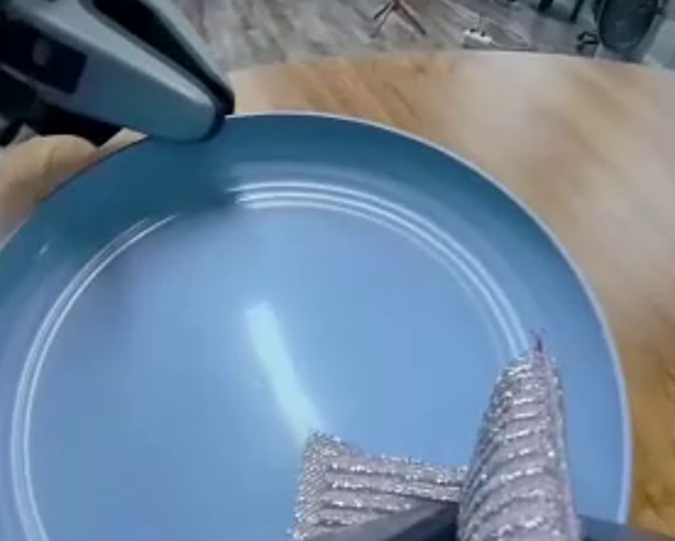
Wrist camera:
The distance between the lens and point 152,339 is 15.6 centimeters.
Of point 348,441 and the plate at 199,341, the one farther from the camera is the plate at 199,341.
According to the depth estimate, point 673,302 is 14.9 centimeters from the camera.
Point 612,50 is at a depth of 173.0 centimeters.
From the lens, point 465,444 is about 11.5 centimeters away.
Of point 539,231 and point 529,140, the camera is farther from point 529,140.
